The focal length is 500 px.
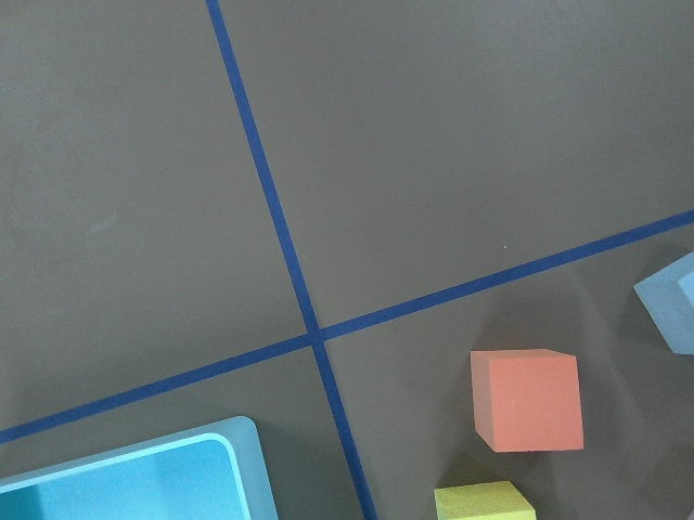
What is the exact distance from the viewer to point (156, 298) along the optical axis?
1.352 ft

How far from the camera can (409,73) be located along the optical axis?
0.423 m

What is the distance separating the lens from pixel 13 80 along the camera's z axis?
17.02 inches

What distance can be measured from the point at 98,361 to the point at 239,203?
172 millimetres

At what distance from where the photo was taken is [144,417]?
0.404m

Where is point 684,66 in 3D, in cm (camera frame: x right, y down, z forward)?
(28.3, -16.4, 41.8)

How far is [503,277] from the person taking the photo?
407 millimetres

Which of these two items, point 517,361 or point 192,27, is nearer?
point 517,361

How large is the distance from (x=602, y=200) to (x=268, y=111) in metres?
0.285

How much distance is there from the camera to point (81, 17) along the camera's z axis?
435 millimetres

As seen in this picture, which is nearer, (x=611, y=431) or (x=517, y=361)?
(x=517, y=361)

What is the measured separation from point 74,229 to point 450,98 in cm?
33.2

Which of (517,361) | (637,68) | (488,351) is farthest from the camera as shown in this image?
(637,68)

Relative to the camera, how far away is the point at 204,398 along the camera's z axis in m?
0.404

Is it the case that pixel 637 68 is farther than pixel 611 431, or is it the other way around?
pixel 637 68

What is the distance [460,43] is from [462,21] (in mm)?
20

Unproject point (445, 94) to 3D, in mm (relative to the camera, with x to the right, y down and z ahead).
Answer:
(82, -140, 421)

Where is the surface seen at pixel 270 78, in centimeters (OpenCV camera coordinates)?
(-6.5, -15.6, 42.6)

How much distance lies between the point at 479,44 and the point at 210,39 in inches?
9.00

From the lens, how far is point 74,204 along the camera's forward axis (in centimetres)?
42.1

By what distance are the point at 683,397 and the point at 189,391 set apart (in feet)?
1.287

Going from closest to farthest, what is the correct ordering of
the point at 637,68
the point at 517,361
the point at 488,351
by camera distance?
the point at 517,361
the point at 488,351
the point at 637,68

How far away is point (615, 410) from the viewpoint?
39.5cm
